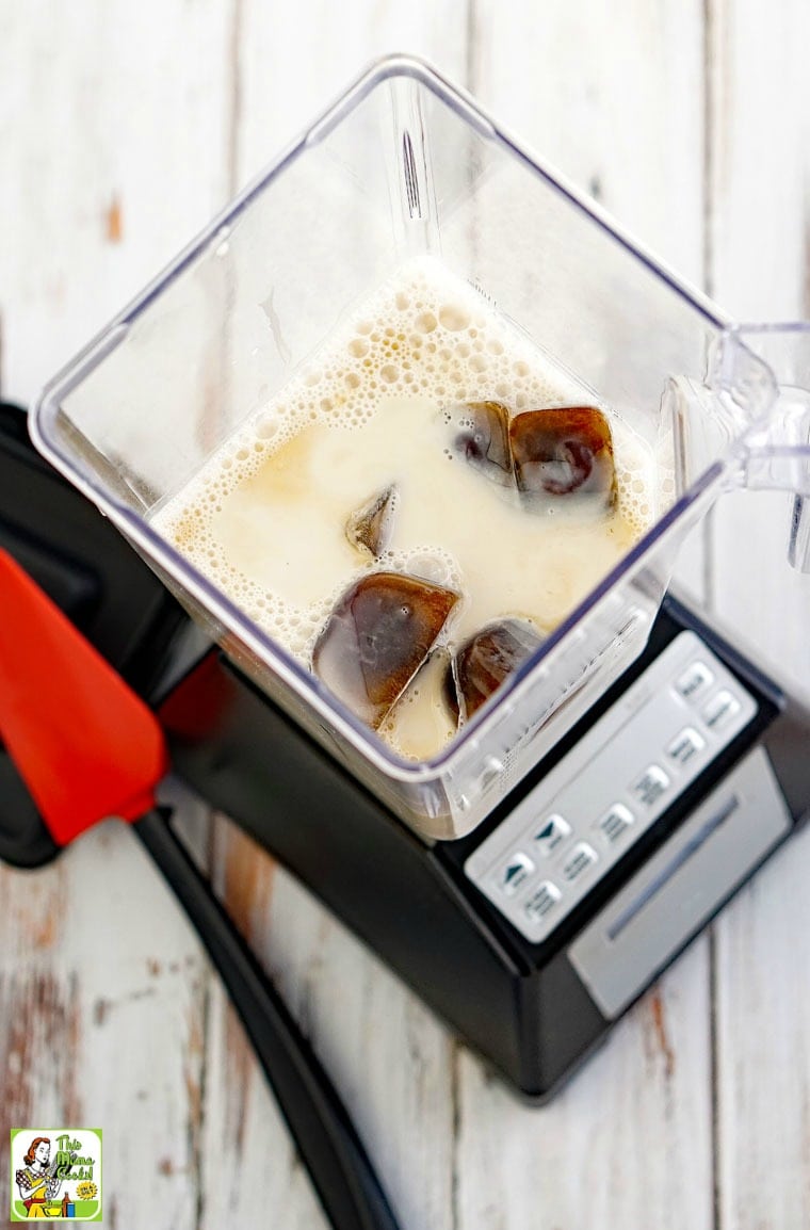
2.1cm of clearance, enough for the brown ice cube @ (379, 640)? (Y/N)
N.

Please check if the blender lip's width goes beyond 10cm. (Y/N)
Y.

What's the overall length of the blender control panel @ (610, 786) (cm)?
Approx. 12.3cm.

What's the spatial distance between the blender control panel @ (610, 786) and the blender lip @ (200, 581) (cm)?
Approx. 22.9cm.

